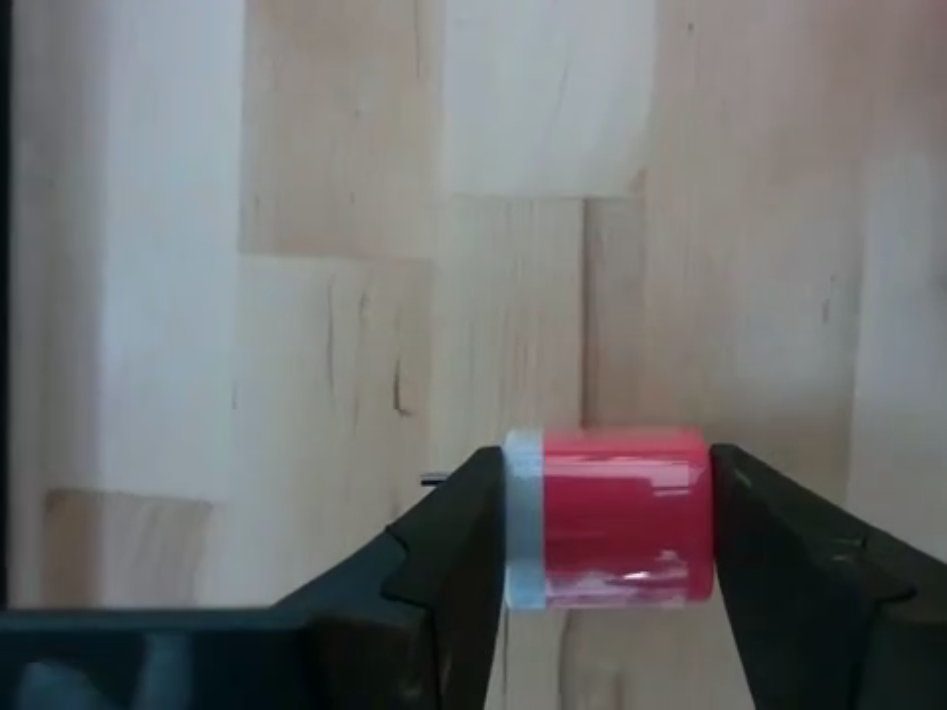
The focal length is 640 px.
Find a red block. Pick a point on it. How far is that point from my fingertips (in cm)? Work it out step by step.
Where the fingertips would meet: pixel (610, 471), depth ≈ 11.0 cm
Red block: pixel (609, 517), depth ≈ 9.5 cm
Ahead = object depth - fingertip depth = 9.5 - 11.0 = -1.5 cm
Right of the fingertips ≈ -0.1 cm
Down from the fingertips ≈ 0.4 cm
Distance = √(ahead² + right² + down²) = √((-1.5)² + (-0.1)² + 0.4²) = 1.6 cm
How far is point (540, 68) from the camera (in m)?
0.130
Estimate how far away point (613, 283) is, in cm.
13.1
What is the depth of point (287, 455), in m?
0.137
